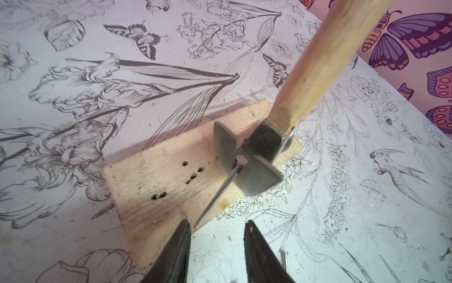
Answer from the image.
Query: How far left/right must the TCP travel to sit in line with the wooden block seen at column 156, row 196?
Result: left by 2.0 inches
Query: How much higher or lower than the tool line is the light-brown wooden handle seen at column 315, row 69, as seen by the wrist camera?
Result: up by 3.2 inches
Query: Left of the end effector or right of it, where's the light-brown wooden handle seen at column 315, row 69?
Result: right
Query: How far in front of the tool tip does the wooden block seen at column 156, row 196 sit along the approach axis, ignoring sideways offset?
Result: about 1.4 inches
